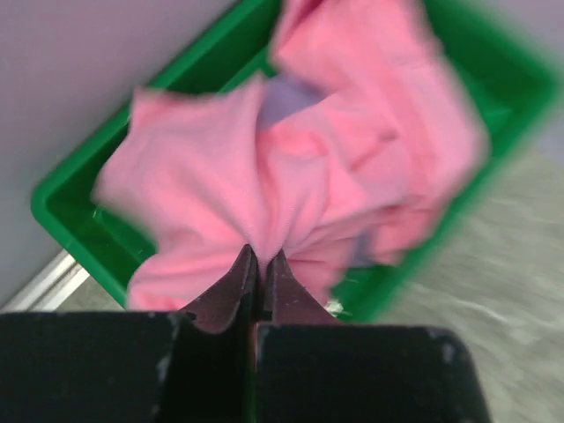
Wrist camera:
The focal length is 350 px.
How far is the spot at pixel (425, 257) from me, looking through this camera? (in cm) 25.1 cm
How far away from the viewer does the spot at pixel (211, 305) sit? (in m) 0.084 m
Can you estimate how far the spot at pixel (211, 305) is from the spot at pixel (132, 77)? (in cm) 22.5 cm
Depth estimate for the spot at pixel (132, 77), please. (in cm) 25.0 cm
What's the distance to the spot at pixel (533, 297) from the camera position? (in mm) 310 mm
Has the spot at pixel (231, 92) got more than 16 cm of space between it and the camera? yes
